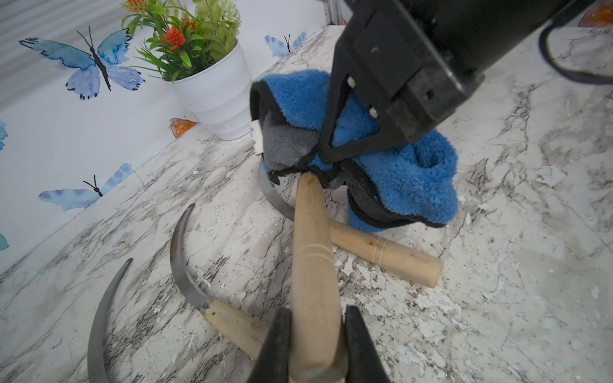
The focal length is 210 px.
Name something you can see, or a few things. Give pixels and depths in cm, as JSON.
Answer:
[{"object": "thick blue terry rag", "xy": [404, 172], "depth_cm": 11.9}]

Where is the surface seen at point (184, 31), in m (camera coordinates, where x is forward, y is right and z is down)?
(0.282, -0.165, -0.201)

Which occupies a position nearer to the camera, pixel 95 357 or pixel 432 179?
pixel 432 179

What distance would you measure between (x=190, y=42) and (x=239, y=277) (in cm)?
28.9

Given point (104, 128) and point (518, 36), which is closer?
point (518, 36)

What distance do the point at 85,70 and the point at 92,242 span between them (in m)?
0.272

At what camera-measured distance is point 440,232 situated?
203 mm

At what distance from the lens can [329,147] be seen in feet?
0.477

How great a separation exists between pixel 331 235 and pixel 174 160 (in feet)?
1.164

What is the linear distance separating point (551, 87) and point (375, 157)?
0.310 metres

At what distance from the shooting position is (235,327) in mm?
183

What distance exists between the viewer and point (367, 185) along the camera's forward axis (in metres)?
0.143

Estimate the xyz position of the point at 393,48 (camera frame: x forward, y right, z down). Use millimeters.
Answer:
(81, 31, -51)

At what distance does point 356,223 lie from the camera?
0.206m

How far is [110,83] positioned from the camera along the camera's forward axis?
0.390 m

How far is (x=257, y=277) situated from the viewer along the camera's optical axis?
226mm

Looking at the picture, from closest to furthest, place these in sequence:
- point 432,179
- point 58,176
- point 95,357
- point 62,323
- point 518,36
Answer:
1. point 518,36
2. point 432,179
3. point 95,357
4. point 62,323
5. point 58,176

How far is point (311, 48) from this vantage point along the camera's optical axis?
1.752 ft
